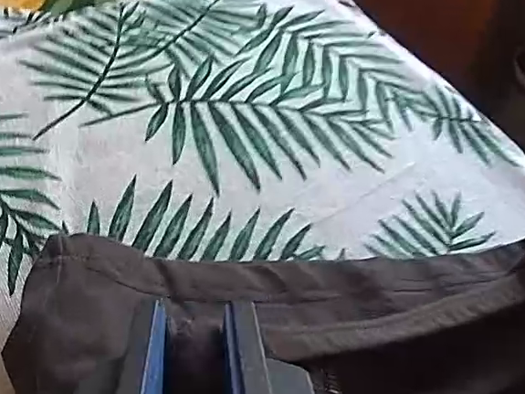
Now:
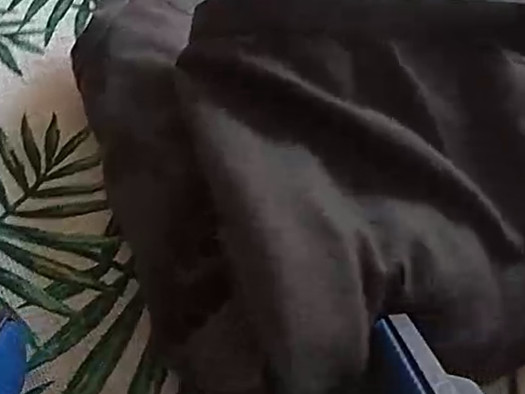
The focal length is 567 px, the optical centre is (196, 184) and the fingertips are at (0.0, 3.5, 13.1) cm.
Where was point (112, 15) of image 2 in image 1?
[41, 308]
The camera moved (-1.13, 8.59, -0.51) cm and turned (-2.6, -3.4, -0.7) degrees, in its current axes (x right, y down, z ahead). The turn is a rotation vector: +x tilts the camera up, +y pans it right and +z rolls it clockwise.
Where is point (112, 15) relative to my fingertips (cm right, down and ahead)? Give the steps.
Match in image 1: (41, 308)
Lens distortion: small
Corrected for the turn = (41, 308) rotated by (2.6, 3.4, 0.7) degrees = (76, 278)
Shift in y = 278 − 15 = 263 px
Pixels from centre = 278 − 184 = 94 px
Depth = (focal length × move down − pixels from centre × move ahead) / shift = (567 × 8.59 − 94 × (-0.51)) / 263 = (4870.53 − (-47.94)) / 263 = 4918.47 / 263 = 18.7 cm
Right of the camera ≈ -2.9 cm
Down from the camera ≈ -5.8 cm
Offset = (right, down, depth) − fingertips = (-2.9, -5.8, 18.7) − (0.0, 3.5, 13.1) = (-2.9, -9.3, 5.6) cm
If I closed now, would that point be between the fingertips? no
